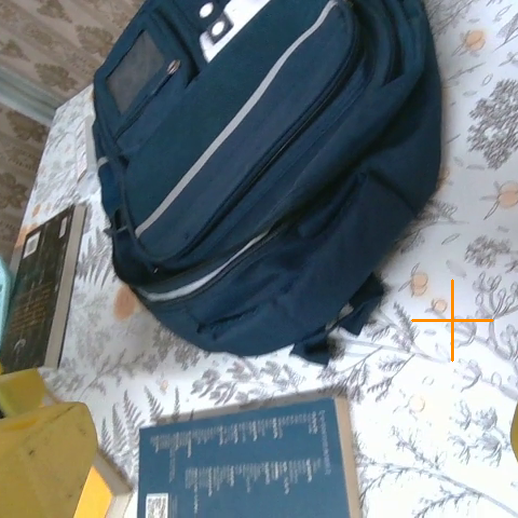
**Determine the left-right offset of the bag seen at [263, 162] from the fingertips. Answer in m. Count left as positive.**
0.022

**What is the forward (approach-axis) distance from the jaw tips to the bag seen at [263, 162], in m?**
0.205

